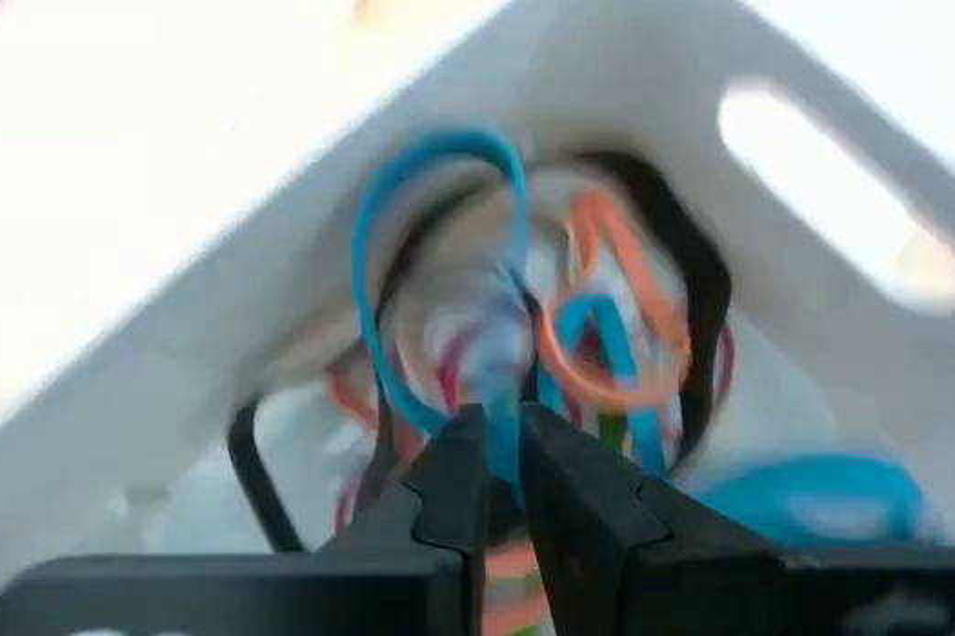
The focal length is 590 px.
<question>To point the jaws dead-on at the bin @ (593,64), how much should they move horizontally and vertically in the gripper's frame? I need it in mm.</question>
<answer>Go 24 mm to the right and 64 mm up.</answer>
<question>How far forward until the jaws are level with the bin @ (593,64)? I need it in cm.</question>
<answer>Something like 4.8 cm.</answer>
